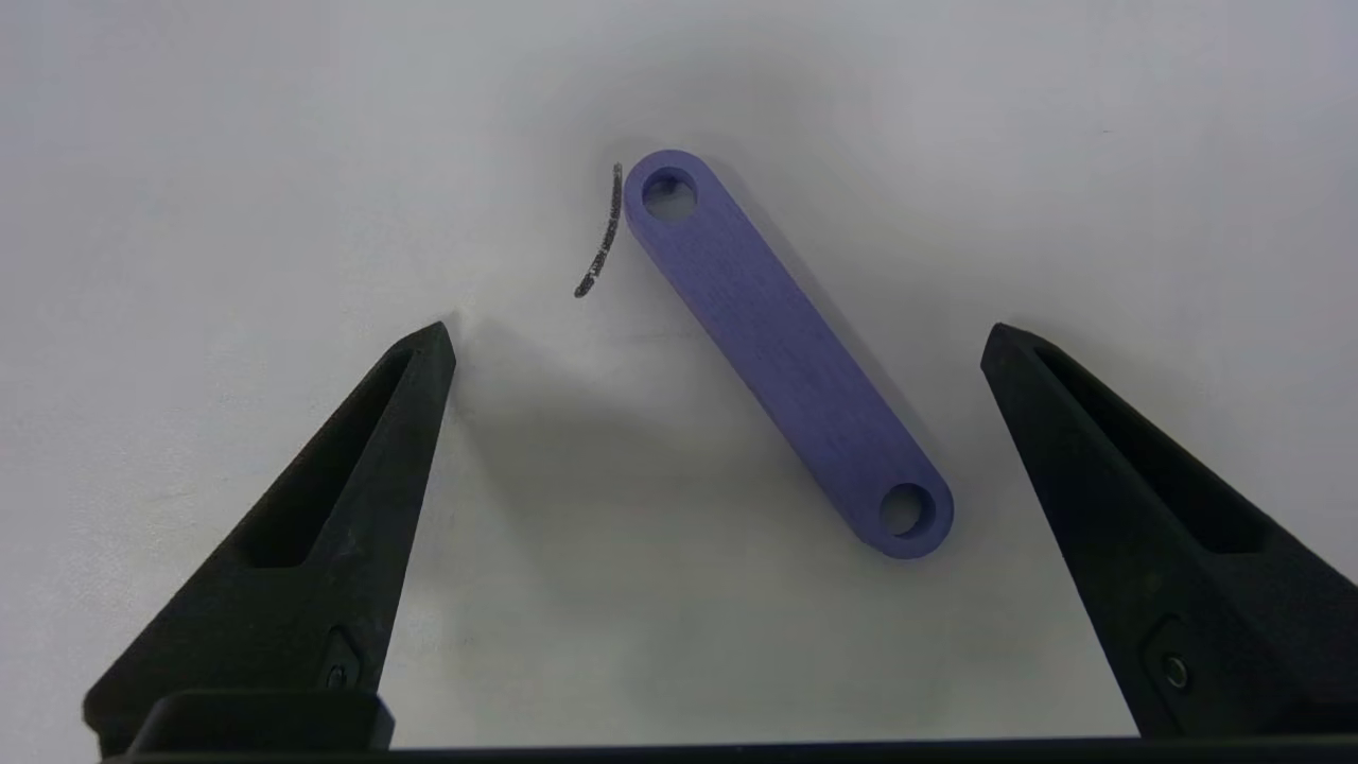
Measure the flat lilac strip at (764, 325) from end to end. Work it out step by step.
Real size ≈ 8.8 cm
Edge pixels: (641, 159), (932, 551)
Apparent size = √((932 − 641)² + (551 − 159)²) = 488 px
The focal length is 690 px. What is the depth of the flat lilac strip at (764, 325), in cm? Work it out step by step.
Distance from the camera = focal length × real size ÷ apparent size = 690 × 8.8 ÷ 488 = 12.4 cm
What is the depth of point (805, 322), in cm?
12.1
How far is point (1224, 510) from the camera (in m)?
0.08
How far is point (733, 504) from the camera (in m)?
0.13
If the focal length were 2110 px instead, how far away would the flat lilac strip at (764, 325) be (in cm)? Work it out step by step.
Distance from the camera = focal length × real size ÷ apparent size = 2110 × 8.8 ÷ 488 = 38.0 cm
